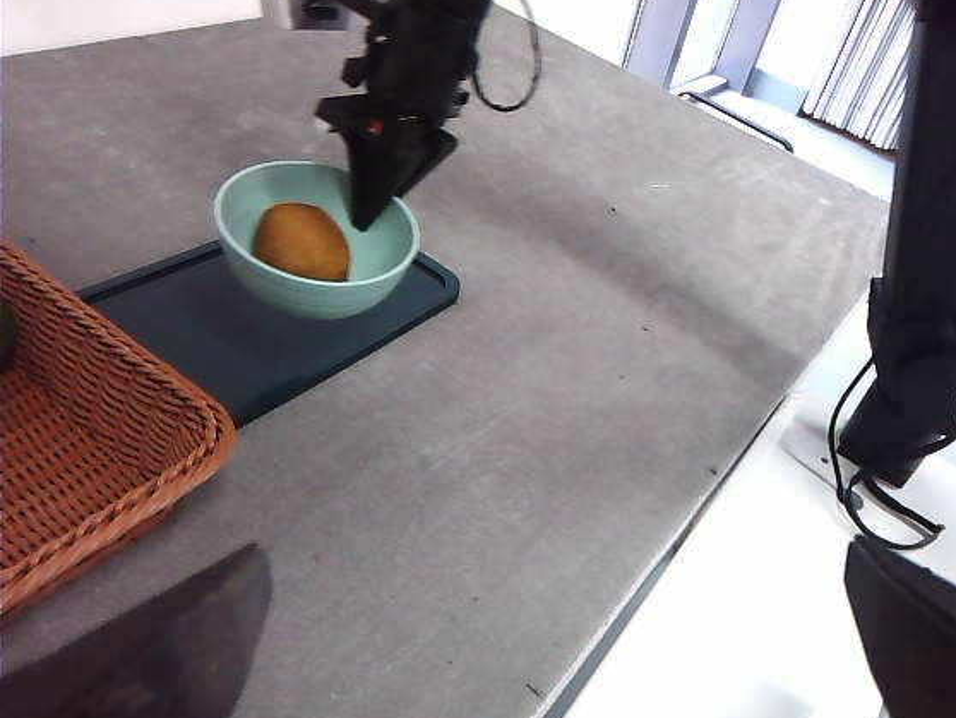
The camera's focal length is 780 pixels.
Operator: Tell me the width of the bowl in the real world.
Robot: Approximately 13.0 cm
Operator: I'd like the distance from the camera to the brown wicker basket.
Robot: Approximately 44.7 cm
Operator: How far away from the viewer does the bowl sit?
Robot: Approximately 57.4 cm
